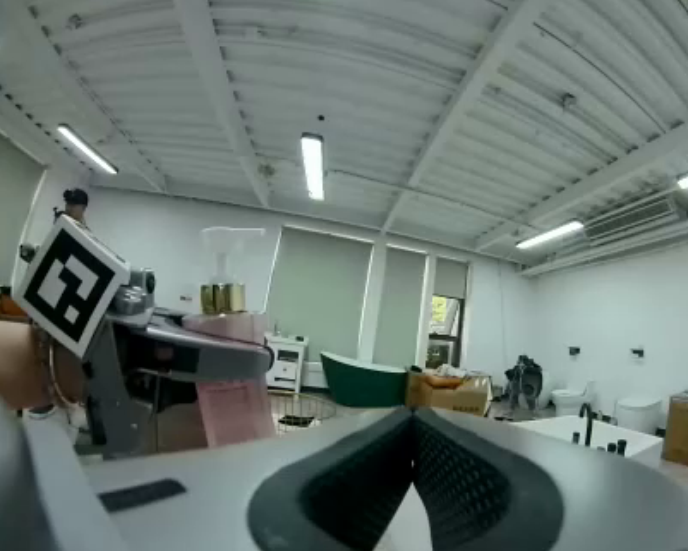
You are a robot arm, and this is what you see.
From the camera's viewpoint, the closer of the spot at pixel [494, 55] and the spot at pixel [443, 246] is the spot at pixel [494, 55].
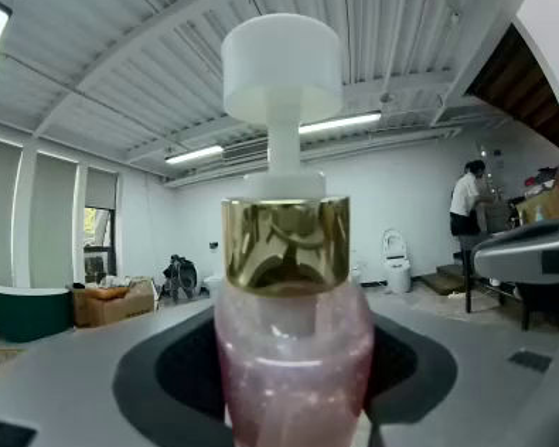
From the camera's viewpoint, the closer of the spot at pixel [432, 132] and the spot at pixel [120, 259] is the spot at pixel [432, 132].
